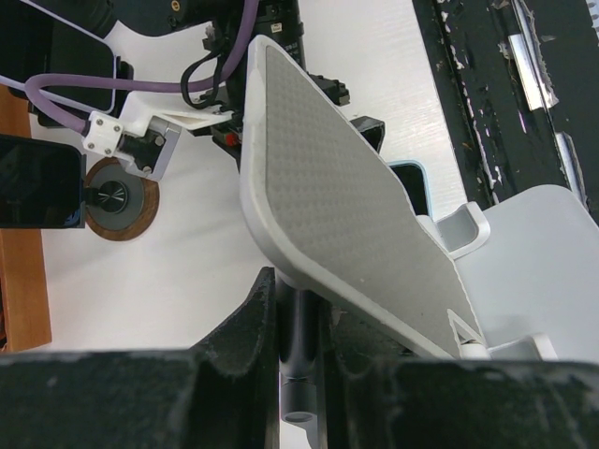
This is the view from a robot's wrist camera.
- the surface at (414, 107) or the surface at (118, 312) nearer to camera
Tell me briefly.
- The surface at (414, 107) is nearer.
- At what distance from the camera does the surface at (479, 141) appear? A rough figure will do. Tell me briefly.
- Roughly 36cm from the viewpoint.
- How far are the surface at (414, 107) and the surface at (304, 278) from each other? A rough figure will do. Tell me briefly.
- Close to 35cm.
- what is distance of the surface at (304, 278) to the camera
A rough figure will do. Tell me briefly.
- The surface at (304, 278) sits about 6cm away.
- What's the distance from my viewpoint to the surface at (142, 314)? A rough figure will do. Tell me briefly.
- The depth is 43cm.
